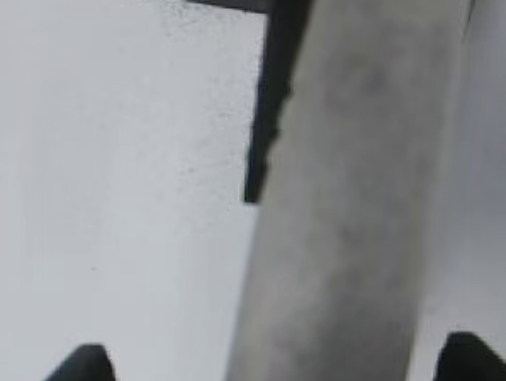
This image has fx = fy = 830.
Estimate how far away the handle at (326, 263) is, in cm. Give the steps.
True size ≈ 1.6 cm
Opposite edges: (252, 249), (418, 282)
Apparent size = √((418 - 252)² + (282 - 249)²) = 169 px
Distance from the camera = focal length · true size / apparent size = 830 · 1.6 / 169 = 7.9 cm
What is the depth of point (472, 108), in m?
0.216
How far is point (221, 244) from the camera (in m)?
0.234
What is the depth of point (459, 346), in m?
0.114
